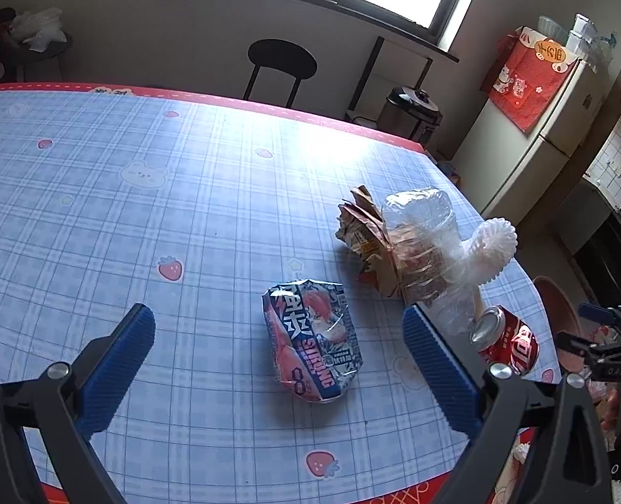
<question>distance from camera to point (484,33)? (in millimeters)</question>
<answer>1237 millimeters, roughly.</answer>
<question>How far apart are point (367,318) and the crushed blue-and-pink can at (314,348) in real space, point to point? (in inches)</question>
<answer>Roughly 3.5 inches in a straight line.</answer>
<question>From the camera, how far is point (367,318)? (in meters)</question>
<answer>I'd say 0.333 meters.</answer>
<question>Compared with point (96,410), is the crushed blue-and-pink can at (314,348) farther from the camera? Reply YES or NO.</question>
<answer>YES.</answer>
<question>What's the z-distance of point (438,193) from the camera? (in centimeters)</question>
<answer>About 33.0 centimeters from the camera.</answer>
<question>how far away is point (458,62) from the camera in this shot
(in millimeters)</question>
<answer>Approximately 1384 millimeters.</answer>
